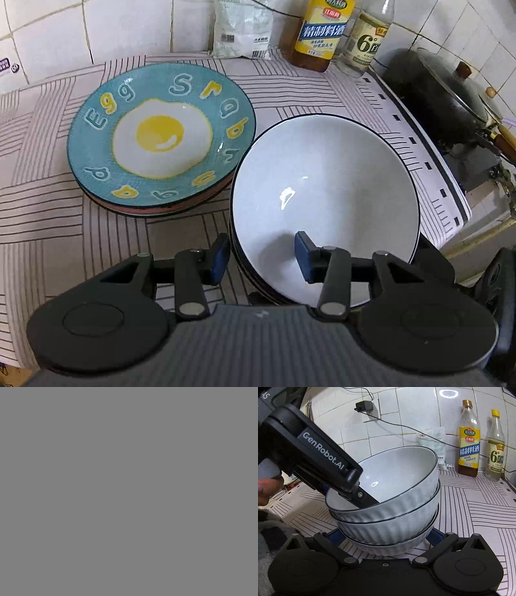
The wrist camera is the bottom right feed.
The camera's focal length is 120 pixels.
Input: From this vantage point, how far off is the point at x=413, y=404?
Output: 0.34 m
Input: Checking: how far is the top bowl @ x=395, y=486 from my camera right now?
Output: 0.15 m
Input: how far away is the bottom bowl @ x=391, y=547 from the camera in this shot
Output: 0.09 m
Input: Compute the depth of the point at x=437, y=419 in camera coordinates.
Output: 0.34 m
Input: Estimate the camera's range to the point at x=325, y=530.
Output: 0.21 m
Input: Please tell me the depth of the point at x=443, y=438 as seen from the camera.
Output: 0.35 m
Input: Has the point at x=374, y=469 got more than 0.3 m of space between it and the camera? (yes/no)
Output: no
